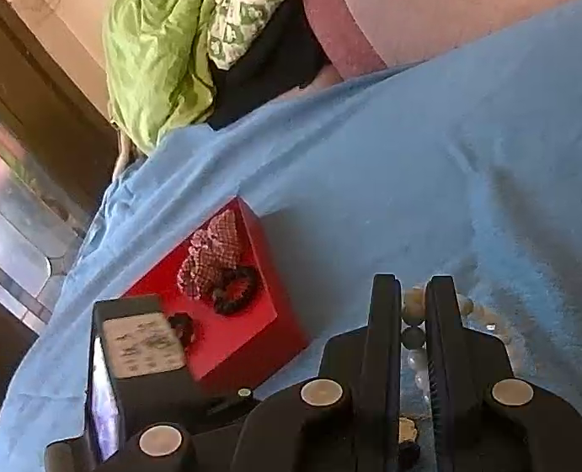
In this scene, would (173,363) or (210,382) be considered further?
(210,382)

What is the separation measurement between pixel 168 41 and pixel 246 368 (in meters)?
0.615

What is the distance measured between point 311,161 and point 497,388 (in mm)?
523

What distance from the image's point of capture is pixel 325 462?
0.073 metres

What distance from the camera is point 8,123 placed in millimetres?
1200

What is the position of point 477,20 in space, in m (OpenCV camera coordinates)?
(0.214, -0.251, 0.537)

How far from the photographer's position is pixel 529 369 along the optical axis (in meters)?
0.232

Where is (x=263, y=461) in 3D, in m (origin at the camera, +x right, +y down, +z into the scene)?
(-0.005, 0.032, 0.068)

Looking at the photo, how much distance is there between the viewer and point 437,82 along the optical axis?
20.21 inches

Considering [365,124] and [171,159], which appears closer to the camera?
[365,124]

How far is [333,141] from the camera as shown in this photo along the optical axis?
0.584 meters

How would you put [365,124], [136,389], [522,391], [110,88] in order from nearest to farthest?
1. [522,391]
2. [136,389]
3. [365,124]
4. [110,88]

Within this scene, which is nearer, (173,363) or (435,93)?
(173,363)

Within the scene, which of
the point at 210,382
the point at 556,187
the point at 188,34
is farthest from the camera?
the point at 188,34

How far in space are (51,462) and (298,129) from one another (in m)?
0.539

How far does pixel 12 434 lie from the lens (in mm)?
629

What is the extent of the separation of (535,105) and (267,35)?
1.606 feet

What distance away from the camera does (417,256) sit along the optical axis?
356mm

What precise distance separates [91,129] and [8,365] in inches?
26.53

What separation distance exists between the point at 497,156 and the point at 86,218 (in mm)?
1208

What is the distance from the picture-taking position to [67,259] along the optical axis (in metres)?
1.283

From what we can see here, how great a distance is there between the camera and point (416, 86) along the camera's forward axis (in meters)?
0.547

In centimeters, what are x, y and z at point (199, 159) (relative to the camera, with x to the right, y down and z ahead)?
(-13.7, -10.8, 75.0)
